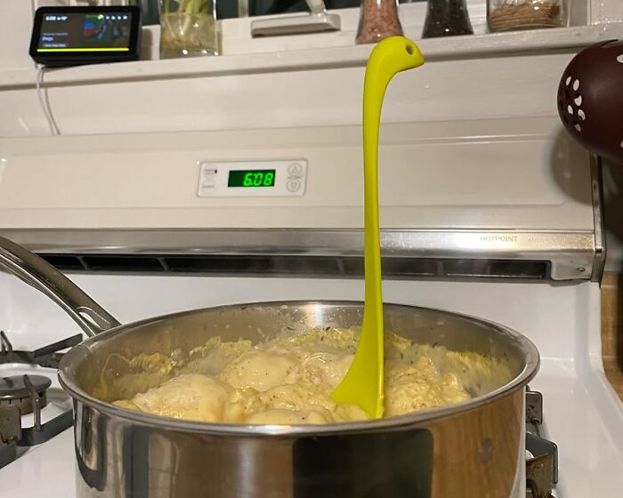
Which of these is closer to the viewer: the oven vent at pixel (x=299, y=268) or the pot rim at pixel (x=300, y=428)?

pot rim

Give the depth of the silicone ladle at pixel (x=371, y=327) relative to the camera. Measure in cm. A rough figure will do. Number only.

65

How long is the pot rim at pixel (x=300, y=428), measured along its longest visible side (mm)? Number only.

230

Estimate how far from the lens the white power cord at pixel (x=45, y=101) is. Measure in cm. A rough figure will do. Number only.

98

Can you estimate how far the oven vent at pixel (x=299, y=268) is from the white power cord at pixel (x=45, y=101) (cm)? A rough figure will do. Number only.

32

